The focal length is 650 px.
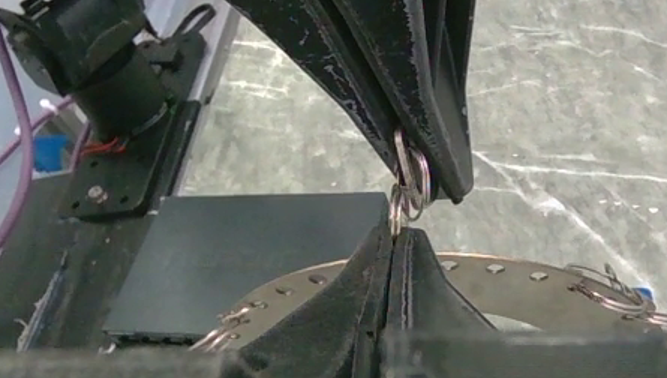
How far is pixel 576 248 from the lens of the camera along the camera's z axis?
1.205 feet

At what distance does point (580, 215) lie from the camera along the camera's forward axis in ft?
1.244

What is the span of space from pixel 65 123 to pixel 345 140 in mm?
263

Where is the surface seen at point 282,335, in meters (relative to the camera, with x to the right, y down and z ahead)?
(-0.006, 0.019, 0.087)

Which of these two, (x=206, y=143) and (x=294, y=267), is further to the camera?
(x=206, y=143)

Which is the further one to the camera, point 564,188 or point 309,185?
point 309,185

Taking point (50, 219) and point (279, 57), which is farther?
point (279, 57)

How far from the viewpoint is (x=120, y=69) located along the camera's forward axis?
1.647ft

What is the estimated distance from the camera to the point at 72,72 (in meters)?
0.469

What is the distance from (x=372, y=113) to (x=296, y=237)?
0.261 metres

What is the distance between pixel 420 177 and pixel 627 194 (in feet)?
0.879

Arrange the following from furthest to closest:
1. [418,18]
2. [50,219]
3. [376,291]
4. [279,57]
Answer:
1. [279,57]
2. [50,219]
3. [418,18]
4. [376,291]

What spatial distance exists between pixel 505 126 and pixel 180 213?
22.7 cm

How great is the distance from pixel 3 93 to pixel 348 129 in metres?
0.365

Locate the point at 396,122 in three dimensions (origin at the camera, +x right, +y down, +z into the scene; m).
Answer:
(0.015, -0.016, 0.155)

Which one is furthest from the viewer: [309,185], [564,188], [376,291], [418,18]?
[309,185]

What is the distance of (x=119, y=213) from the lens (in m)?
0.496

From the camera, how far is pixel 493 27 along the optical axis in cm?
50.8

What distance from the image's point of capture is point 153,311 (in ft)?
1.333

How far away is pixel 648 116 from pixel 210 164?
0.319 metres

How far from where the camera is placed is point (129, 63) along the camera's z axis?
50.6 centimetres

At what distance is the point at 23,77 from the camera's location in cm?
65.3

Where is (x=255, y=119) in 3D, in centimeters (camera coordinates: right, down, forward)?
(-6.0, -5.6, 52.7)
